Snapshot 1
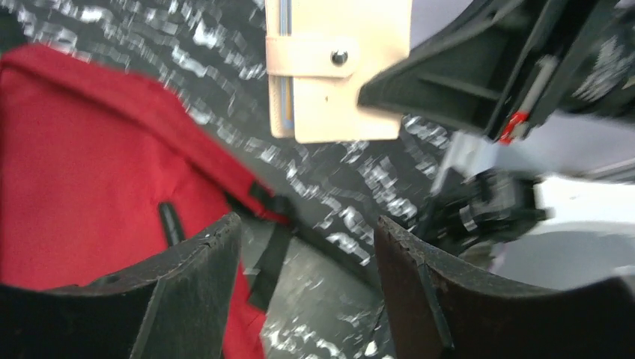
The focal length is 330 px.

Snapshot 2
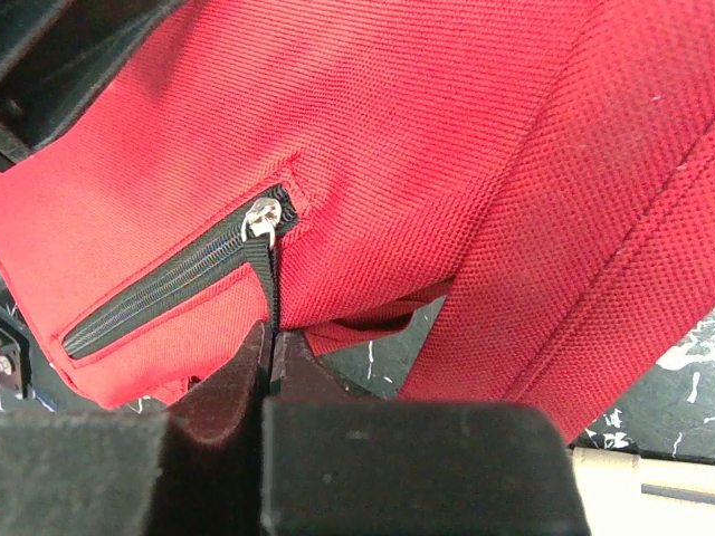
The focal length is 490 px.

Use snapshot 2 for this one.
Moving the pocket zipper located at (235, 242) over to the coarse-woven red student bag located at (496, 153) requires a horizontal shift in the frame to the right.
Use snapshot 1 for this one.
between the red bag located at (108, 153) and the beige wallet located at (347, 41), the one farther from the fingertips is the red bag.
